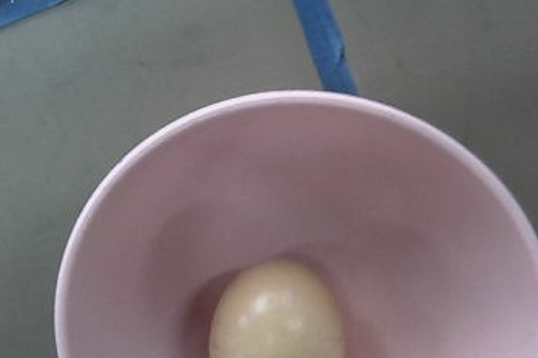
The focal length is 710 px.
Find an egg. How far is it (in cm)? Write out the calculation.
Location: (278, 335)
Endpoints: (208, 351), (344, 351)
Span in pixels = 344 - 208 = 136 px
Physical span ≈ 4.2 cm
Distance = focal length * physical span / span in pixels = 710 * 4.2 / 136 = 21.9 cm
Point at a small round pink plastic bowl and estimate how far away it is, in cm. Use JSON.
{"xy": [339, 184], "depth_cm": 22.7}
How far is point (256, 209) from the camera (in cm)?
23.5
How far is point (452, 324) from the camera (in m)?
0.220
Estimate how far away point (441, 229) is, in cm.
21.2
